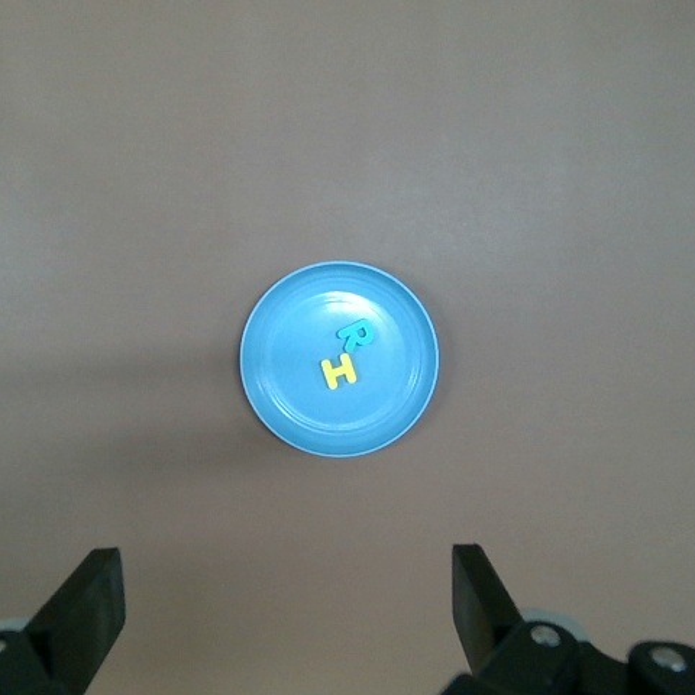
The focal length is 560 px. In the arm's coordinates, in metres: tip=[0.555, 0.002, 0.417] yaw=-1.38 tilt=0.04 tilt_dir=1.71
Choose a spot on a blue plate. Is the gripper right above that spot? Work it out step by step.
Blue plate: at (340, 346)
Where the gripper would land: (328, 362)
Gap right in the picture ~ 0.013 m
Gap up in the picture ~ 0.016 m
Picture right, in the arm's axes = (cos(yaw), sin(yaw)) = (cos(-1.38), sin(-1.38)) = (0.190, -0.982)
Picture up, in the arm's axes = (-sin(yaw), cos(yaw)) = (0.982, 0.190)
Move = gap right * picture right + gap up * picture up = 0.013 * (0.190, -0.982) + 0.016 * (0.982, 0.190) = (0.018, -0.010) m
Target = tip + move = (0.555, 0.002) + (0.018, -0.010) = (0.573, -0.008) m
Length of the move = sqrt(0.018**2 + (-0.010)**2) = 0.021 m
Lined up (within 0.02 m)? 0.021 >= 0.02, so no
